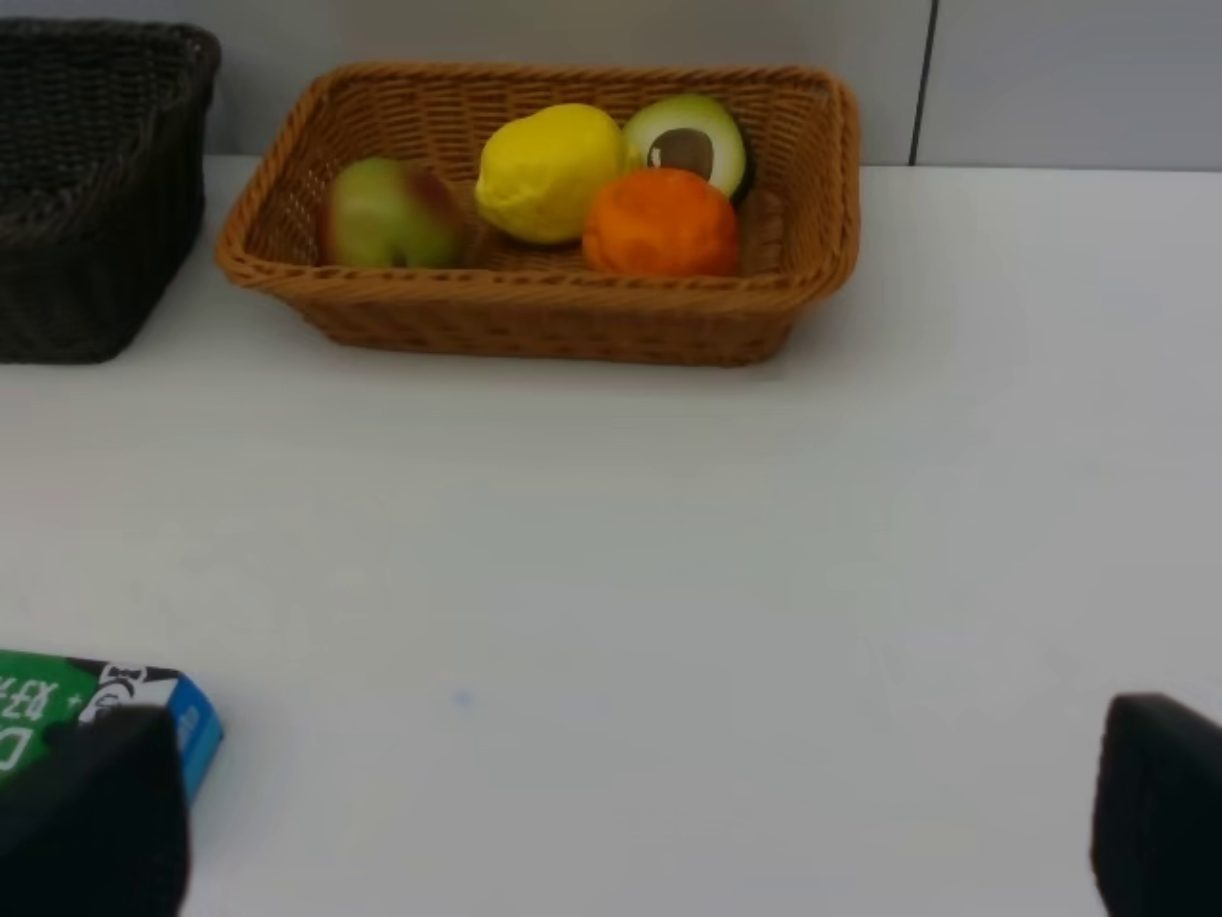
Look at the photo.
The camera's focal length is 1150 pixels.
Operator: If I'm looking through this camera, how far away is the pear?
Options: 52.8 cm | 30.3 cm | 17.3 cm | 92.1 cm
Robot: 52.8 cm
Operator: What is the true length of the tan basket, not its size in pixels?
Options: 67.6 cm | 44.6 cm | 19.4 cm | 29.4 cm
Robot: 29.4 cm
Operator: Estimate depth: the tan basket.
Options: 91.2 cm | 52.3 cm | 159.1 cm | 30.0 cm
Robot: 52.3 cm
